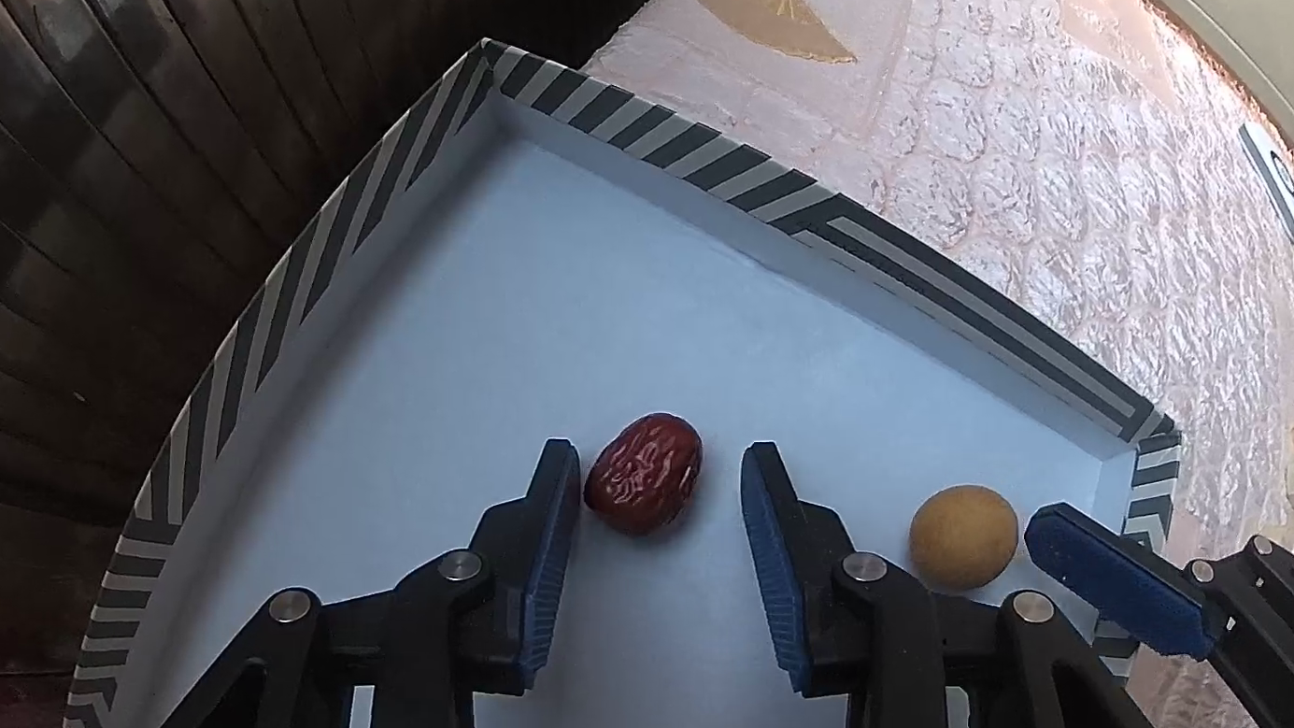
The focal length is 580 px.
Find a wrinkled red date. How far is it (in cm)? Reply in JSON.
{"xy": [644, 487], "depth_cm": 11.5}
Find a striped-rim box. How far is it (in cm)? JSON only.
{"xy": [647, 125], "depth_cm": 13.3}
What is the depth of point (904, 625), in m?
0.065
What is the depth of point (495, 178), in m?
0.157
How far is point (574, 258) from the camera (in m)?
0.151
